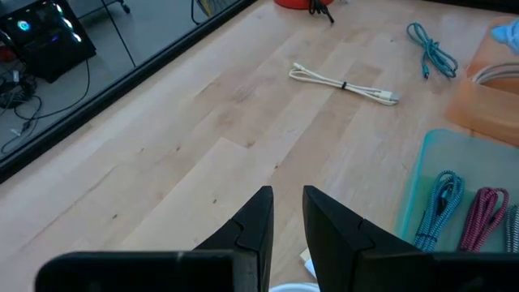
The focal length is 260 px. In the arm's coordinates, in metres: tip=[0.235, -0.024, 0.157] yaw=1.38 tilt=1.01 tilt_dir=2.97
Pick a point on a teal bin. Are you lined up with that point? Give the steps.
Teal bin: at (483, 161)
Where the gripper would land if it went straight down: (278, 283)
Offset right in the picture ≈ 0.251 m
Offset up in the picture ≈ 0.129 m
Picture right, in the arm's axes = (cos(yaw), sin(yaw)) = (cos(1.38), sin(1.38)) = (0.190, 0.982)
Picture up, in the arm's axes = (-sin(yaw), cos(yaw)) = (-0.982, 0.190)
Move = offset right × picture right + offset up × picture up = 0.251 × (0.190, 0.982) + 0.129 × (-0.982, 0.190) = (-0.079, 0.271) m
Target = tip + move = (0.235, -0.024) + (-0.079, 0.271) = (0.156, 0.247) m
Distance to move = √((-0.079)² + 0.271²) = 0.282 m
Lined up (within 0.02 m)? 0.282 ≥ 0.02, so no
